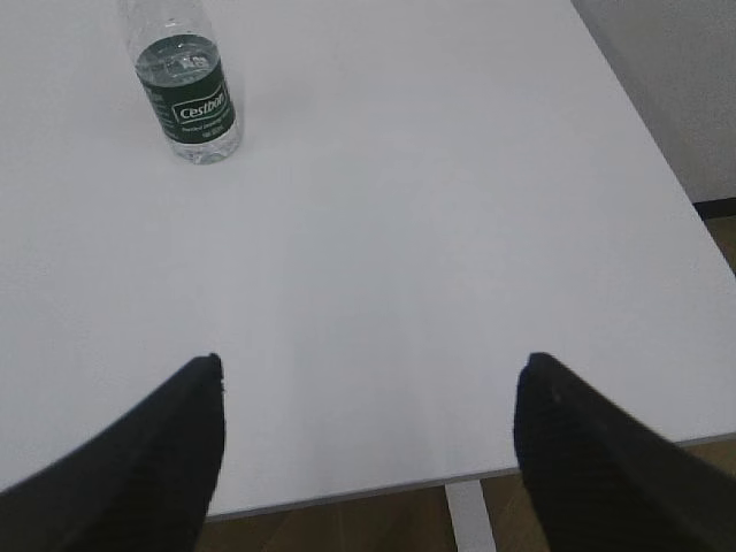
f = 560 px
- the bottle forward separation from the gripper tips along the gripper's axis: 304 mm
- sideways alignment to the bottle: 116 mm to the left
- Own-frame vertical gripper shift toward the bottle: Up
